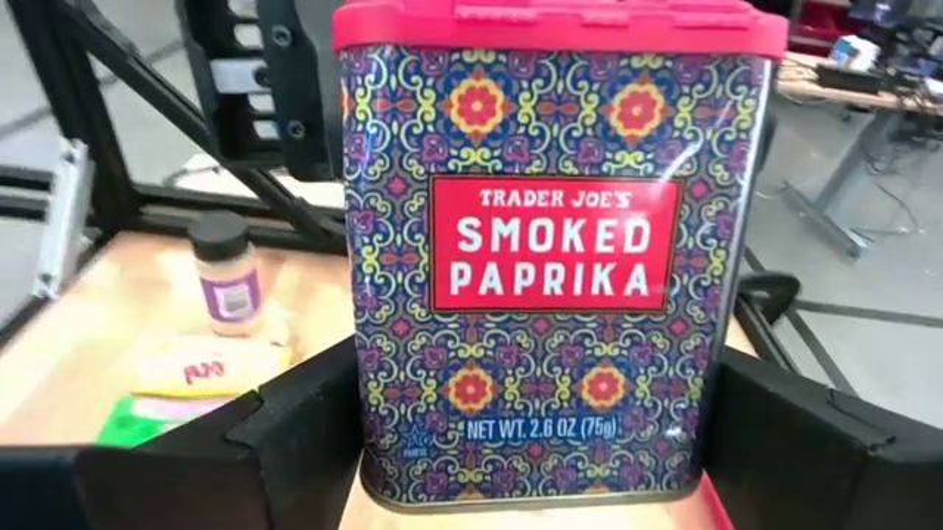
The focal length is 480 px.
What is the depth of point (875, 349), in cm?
179.6
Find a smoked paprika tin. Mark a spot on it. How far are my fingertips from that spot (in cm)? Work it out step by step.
Where the fingertips would meet: pixel (519, 348), depth ≈ 10.9 cm
Smoked paprika tin: pixel (554, 118), depth ≈ 6.9 cm
Ahead = object depth - fingertip depth = 6.9 - 10.9 = -4.0 cm
Right of the fingertips ≈ 0.1 cm
Down from the fingertips ≈ -4.0 cm
Total distance = sqrt(ahead^2 + right^2 + down^2) = sqrt((-4.0)^2 + 0.1^2 + (-4.0)^2) = 5.7 cm
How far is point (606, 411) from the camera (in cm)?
8.4
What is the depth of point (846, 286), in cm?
205.2
